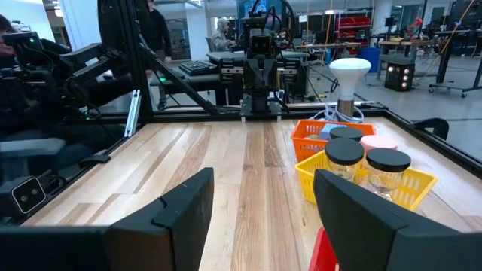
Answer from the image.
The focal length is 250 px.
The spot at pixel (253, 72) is 0.17 m above the tabletop.
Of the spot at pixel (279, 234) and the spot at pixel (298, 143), the spot at pixel (279, 234) is lower.
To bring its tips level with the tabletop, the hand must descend 0.19 m.
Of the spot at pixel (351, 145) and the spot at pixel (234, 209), the spot at pixel (351, 145) is higher.
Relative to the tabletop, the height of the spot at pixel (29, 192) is 0.04 m.
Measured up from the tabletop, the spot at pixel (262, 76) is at 0.16 m.
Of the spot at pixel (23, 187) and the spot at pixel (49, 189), the spot at pixel (49, 189) is lower.
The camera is 0.25 m above the tabletop.
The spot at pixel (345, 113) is 0.04 m above the tabletop.
